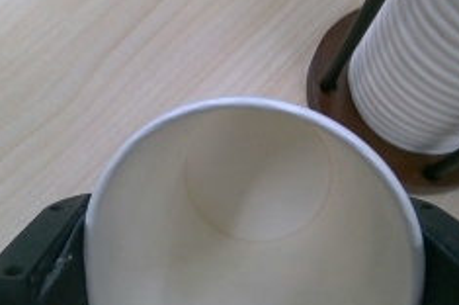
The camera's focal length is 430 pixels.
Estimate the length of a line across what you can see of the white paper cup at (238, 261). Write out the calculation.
Actual size ≈ 6.3 cm
Opposite edges: (86, 261), (422, 261)
Size in the image = 422 - 86 = 336 px
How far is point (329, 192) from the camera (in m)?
0.120
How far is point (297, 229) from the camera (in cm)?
12.9
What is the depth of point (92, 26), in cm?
22.7
